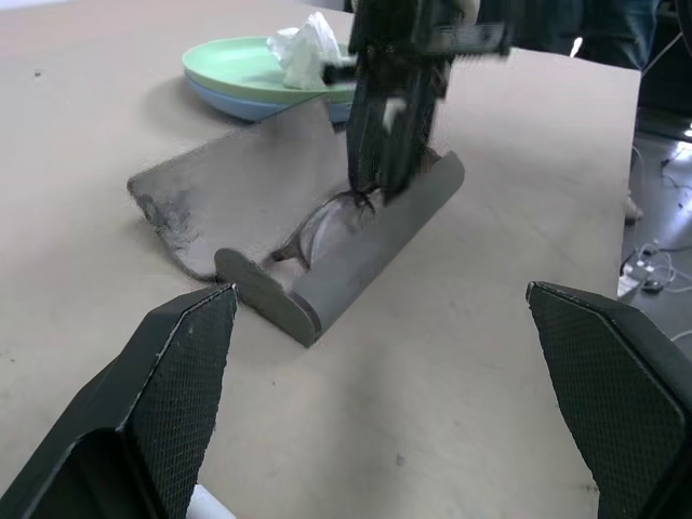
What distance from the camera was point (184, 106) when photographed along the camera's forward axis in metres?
0.359

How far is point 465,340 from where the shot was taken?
18.4 cm

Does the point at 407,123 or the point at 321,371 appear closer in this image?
the point at 321,371

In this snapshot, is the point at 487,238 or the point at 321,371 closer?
the point at 321,371

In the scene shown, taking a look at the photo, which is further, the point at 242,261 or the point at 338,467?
the point at 242,261

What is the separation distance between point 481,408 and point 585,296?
0.299ft

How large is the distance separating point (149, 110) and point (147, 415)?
0.349m

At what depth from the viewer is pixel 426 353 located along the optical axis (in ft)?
0.584

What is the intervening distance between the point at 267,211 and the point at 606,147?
0.287 metres

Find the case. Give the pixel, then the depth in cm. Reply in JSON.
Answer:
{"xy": [357, 253], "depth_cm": 19.9}

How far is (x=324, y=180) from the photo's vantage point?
0.266 metres

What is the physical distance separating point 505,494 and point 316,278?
0.344ft

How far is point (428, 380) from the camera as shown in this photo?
0.553ft

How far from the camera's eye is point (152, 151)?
0.296 meters

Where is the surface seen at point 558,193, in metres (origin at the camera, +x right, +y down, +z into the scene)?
(0.142, -0.046, 0.282)

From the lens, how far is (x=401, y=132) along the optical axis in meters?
0.217

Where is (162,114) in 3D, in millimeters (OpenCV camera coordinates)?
(-149, -121, 345)

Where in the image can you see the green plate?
(238, 69)

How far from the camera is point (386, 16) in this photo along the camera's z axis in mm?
197
